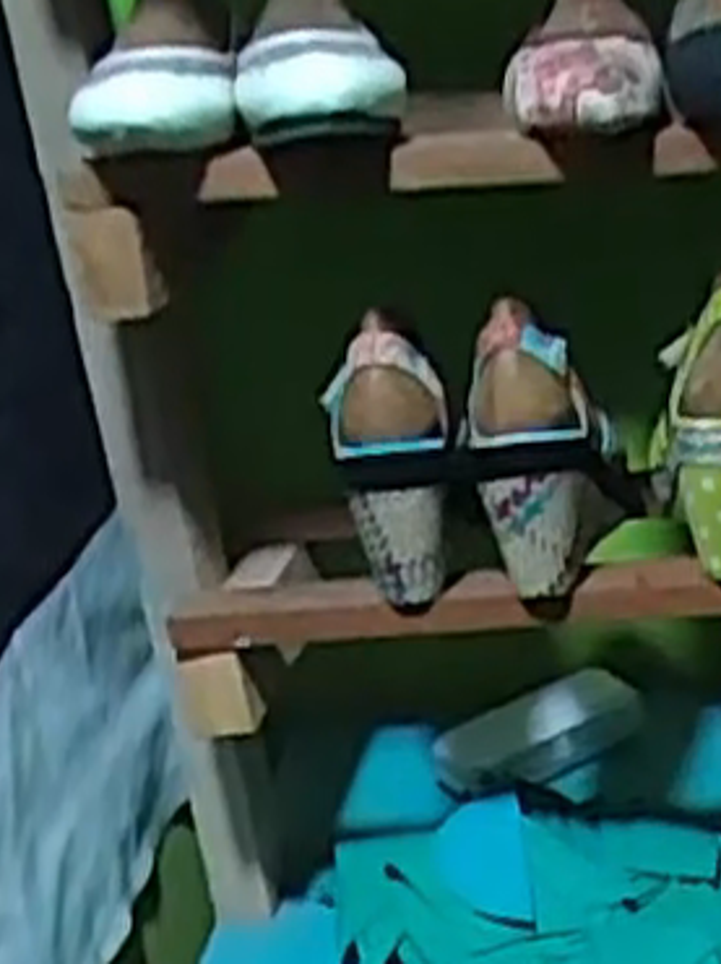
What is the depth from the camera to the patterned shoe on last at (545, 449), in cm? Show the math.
Edges: (490, 306), (579, 575)
Actual size across the line of sight ≈ 15.3 cm
Size in pixels = √((579 - 490)² + (575 - 306)²) = 283 px
Focal length ≈ 1760 px
Distance = focal length · actual size / size in pixels = 1760 · 15.3 / 283 = 95.2 cm
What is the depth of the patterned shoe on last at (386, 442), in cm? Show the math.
Edges: (364, 314), (429, 605)
Actual size across the line of sight ≈ 15.8 cm
Size in pixels = √((429 - 364)² + (605 - 314)²) = 298 px
Distance = focal length · actual size / size in pixels = 1760 · 15.8 / 298 = 93.3 cm
